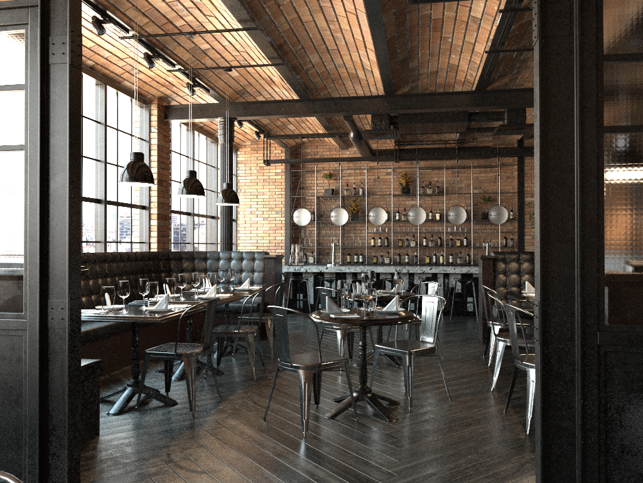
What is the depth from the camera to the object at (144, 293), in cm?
466.9
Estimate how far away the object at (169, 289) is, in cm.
569.2
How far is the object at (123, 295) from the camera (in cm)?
441.8
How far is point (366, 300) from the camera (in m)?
4.141
